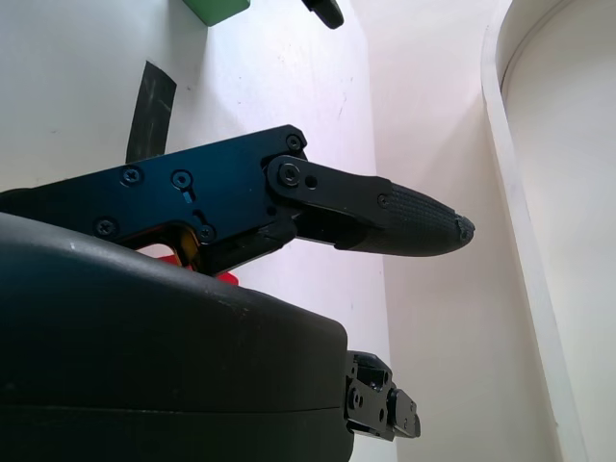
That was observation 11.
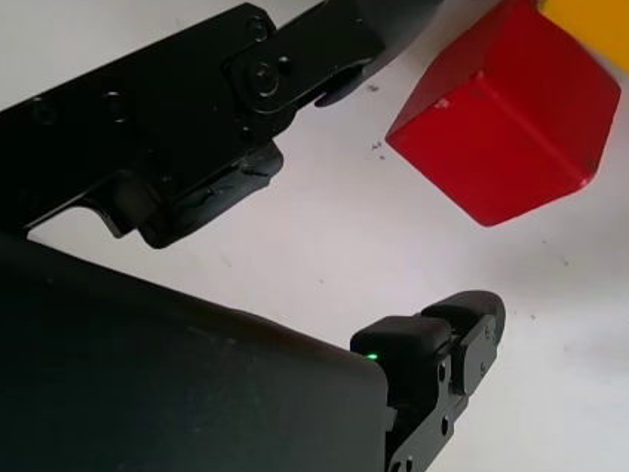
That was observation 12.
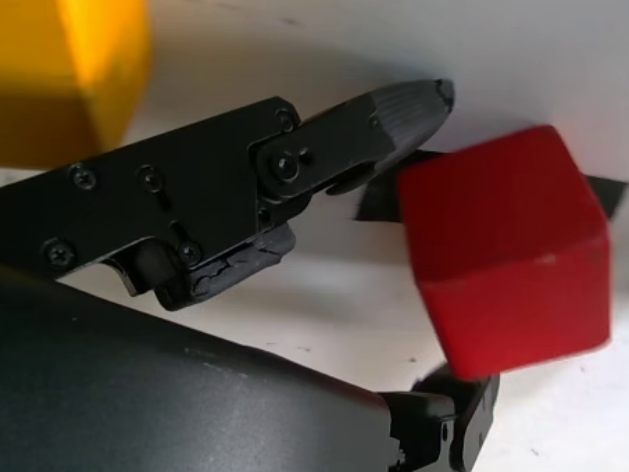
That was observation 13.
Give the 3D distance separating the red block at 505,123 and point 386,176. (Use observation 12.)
4.9 inches
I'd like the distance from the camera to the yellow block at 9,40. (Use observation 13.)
3.4 inches
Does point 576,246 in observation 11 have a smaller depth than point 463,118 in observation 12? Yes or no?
no
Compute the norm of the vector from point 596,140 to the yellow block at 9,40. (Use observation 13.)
5.9 inches
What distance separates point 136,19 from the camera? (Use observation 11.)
10.5 inches
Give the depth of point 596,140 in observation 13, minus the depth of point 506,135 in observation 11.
-22.2 inches
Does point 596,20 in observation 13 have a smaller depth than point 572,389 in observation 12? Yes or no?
yes
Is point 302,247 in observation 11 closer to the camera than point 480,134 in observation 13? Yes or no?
no
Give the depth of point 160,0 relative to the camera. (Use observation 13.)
5.2 inches
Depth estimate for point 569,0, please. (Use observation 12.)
4.9 inches
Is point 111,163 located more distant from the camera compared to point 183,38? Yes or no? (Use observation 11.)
no
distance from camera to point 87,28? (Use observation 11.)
9.0 inches
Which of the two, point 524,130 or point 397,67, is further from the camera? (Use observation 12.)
point 397,67
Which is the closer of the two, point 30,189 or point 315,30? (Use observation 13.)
point 30,189
